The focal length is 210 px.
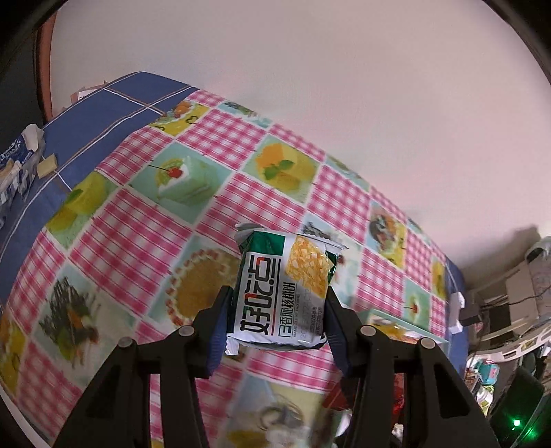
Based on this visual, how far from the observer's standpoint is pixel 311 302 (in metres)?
0.10

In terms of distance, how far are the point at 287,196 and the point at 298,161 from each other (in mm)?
89

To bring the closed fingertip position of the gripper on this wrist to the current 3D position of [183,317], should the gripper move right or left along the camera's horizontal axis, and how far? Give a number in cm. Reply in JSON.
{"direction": "left", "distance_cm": 9.9}

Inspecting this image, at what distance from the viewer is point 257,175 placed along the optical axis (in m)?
0.34

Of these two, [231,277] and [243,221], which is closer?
[231,277]

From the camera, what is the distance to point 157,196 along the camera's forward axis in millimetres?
251

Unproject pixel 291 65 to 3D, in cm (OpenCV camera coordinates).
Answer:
(3.2, -32.8, 30.8)

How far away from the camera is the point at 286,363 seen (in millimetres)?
221

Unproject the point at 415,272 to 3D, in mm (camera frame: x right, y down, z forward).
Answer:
(319, 81, 398)

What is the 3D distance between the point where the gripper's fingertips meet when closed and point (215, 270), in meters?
0.13

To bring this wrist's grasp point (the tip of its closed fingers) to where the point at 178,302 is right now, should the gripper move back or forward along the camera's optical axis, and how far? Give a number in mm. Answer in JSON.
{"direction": "forward", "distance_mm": 77}

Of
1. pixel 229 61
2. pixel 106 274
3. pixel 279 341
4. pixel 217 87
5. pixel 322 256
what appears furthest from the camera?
pixel 217 87

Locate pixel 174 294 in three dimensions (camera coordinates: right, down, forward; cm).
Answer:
(-11.1, 6.3, 21.0)

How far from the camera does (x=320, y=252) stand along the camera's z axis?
11.9 cm

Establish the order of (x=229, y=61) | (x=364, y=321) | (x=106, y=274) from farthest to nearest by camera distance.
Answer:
1. (x=229, y=61)
2. (x=364, y=321)
3. (x=106, y=274)

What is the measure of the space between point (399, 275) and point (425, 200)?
206mm

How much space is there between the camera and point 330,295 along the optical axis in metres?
0.11

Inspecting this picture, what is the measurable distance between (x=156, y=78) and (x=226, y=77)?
0.22 m

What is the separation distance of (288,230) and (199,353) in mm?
251

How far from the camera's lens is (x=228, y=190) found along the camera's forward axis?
0.30 metres

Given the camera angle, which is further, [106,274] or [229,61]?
[229,61]

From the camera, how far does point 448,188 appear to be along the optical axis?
0.36 metres

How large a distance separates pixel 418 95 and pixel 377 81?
0.08 meters

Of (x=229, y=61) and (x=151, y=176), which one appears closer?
(x=151, y=176)

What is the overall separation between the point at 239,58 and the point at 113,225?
1.297 ft

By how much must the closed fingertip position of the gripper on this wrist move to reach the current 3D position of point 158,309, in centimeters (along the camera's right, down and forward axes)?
(-12.5, 4.4, 6.4)

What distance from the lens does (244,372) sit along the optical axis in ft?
0.65
